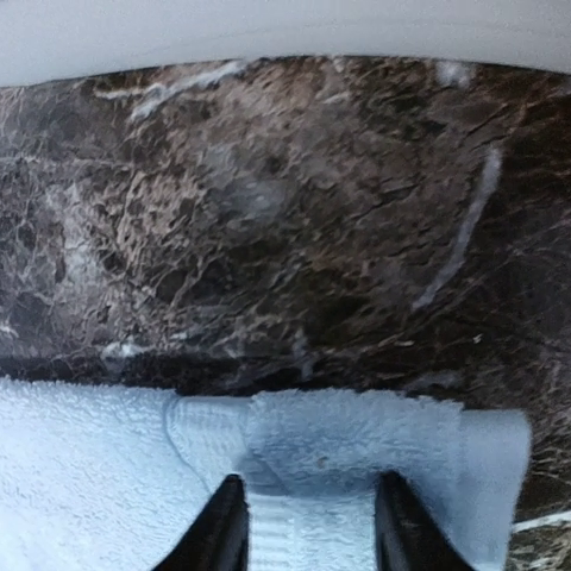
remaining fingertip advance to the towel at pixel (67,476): 11 mm
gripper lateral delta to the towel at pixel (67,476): left by 84 mm
